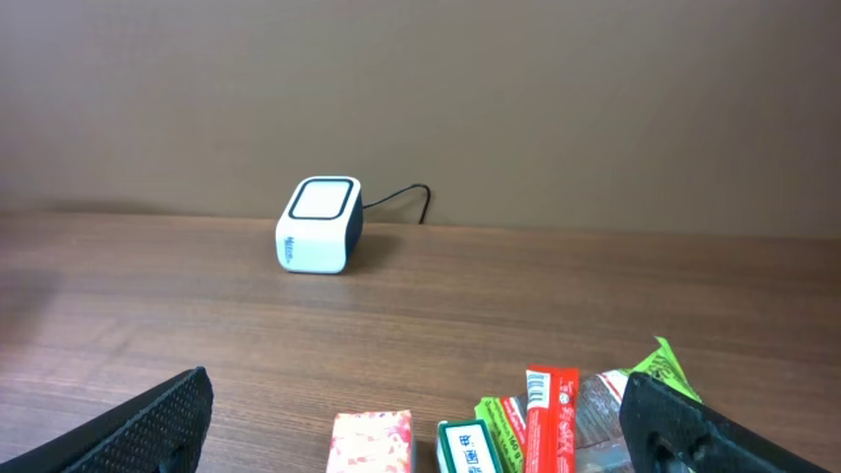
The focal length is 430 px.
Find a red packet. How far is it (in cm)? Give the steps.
Pixel: (549, 381)
Endpoints: (528, 418), (575, 420)
Apparent span = √((575 − 528)² + (420 − 418)²) = 47 px
Actual span ≈ 2.9 cm
Distance from the camera = focal length × actual span ÷ apparent span = 430 × 2.9 ÷ 47 = 26.5 cm
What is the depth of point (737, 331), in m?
0.392
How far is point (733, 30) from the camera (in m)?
0.474
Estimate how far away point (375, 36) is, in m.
0.549
